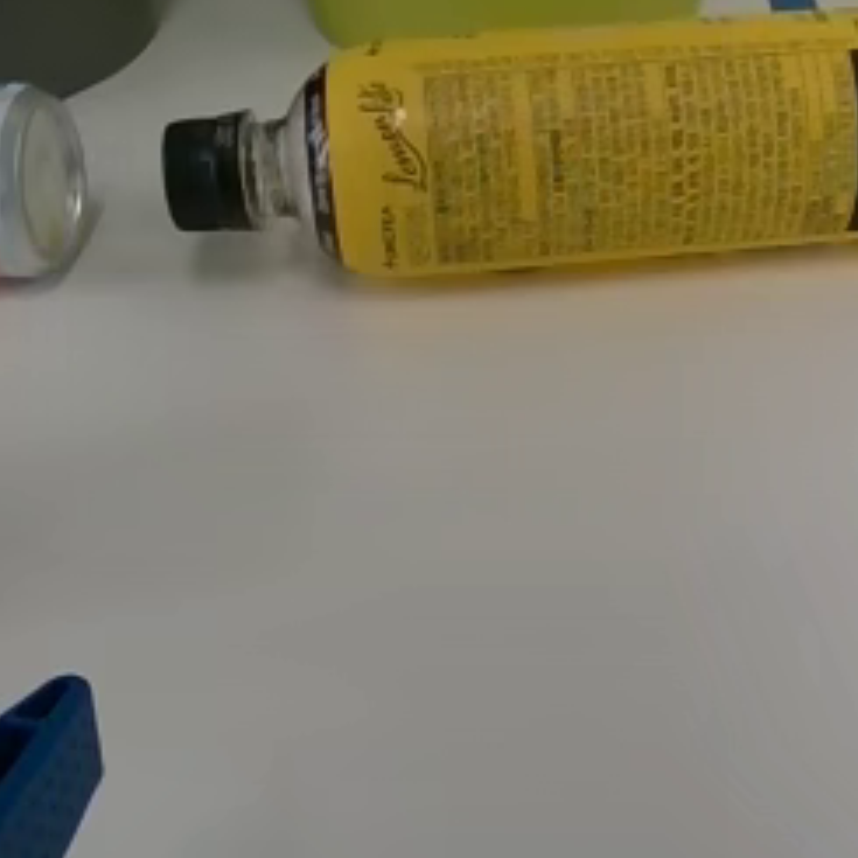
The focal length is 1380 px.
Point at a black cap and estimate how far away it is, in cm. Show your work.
Pixel: (204, 176)
Endpoints: (203, 121), (207, 230)
Span in the image = √((207 − 203)² + (230 − 121)²) = 109 px
Real span ≈ 2.8 cm
Depth = focal length × real span ÷ span in the image = 1380 × 2.8 ÷ 109 = 35.4 cm
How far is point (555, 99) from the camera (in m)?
0.345
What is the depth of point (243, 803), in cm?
24.0
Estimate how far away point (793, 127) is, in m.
0.351
